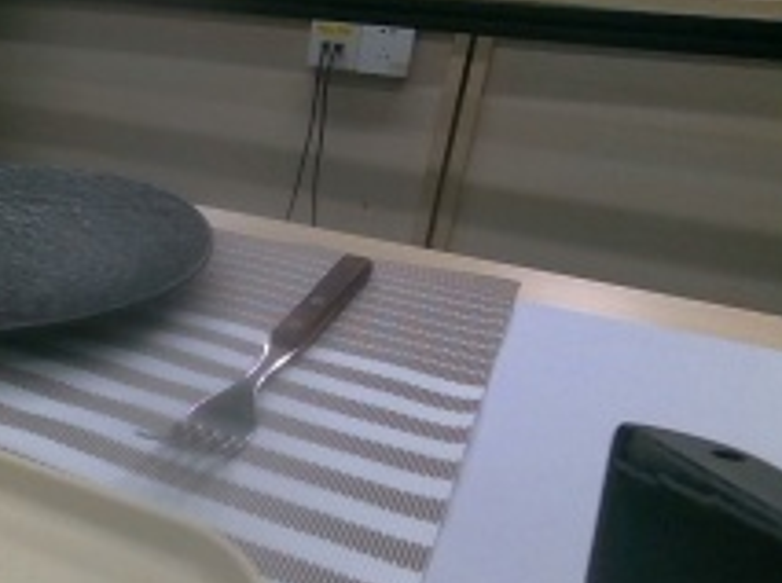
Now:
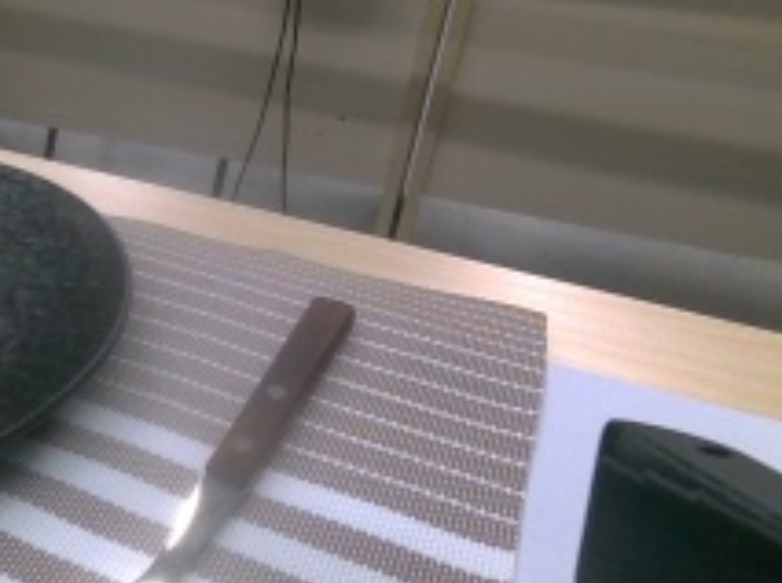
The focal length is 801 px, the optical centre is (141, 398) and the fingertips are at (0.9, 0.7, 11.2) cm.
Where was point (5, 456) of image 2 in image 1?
[129, 334]
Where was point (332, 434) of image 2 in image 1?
[357, 331]
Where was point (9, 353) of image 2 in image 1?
[127, 274]
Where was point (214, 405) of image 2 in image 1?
[273, 314]
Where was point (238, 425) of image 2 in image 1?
[291, 314]
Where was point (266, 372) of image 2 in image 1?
[309, 293]
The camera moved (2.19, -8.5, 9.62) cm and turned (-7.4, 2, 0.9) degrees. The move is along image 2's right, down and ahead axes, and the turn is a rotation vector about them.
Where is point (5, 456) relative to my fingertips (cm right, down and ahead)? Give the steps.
Same point in image 1: (129, 334)
Lens distortion: small
Corrected for the turn = (129, 334) rotated by (7.4, -2, -0.9) degrees = (99, 228)
Shift in y = 228 - 456 = -228 px
Pixels from centre = 228 - 398 = -170 px
Depth = (focal length · move down - pixels from centre · move ahead) / shift = (801 · (-8.5) - (-170) · 9.62) / (-228) = (-6808.5 - (-1635.4)) / (-228) = -5173.1 / (-228) = 22.7 cm
Right of the camera = (x - centre x) · depth / focal length = (5 - 141) · 22.7 / 801 = -3.9 cm
Down from the camera = (y - centre y) · depth / focal length = (456 - 398) · 22.7 / 801 = 1.6 cm
Offset = (right, down, depth) - fingertips = (-3.9, 1.6, 22.7) - (0.9, 0.7, 11.2) = (-4.8, 0.9, 11.5) cm
Would the fingertips close on that exact spot? no
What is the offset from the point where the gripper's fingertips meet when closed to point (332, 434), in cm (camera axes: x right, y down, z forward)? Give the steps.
Same point in image 1: (357, 331)
Lens distortion: small
Corrected for the turn = (357, 331) rotated by (7.4, -2, -0.9) degrees = (329, 223)
Shift in y = 223 - 434 = -211 px
Pixels from centre = 223 - 398 = -175 px
Depth = (focal length · move down - pixels from centre · move ahead) / shift = (801 · (-8.5) - (-175) · 9.62) / (-211) = (-6808.5 - (-1683.5)) / (-211) = -5125 / (-211) = 24.3 cm
Right of the camera = (x - centre x) · depth / focal length = (332 - 141) · 24.3 / 801 = 5.8 cm
Down from the camera = (y - centre y) · depth / focal length = (434 - 398) · 24.3 / 801 = 1.1 cm
Offset = (right, down, depth) - fingertips = (5.8, 1.1, 24.3) - (0.9, 0.7, 11.2) = (4.9, 0.4, 13.1) cm
Would the fingertips close on that exact spot? no
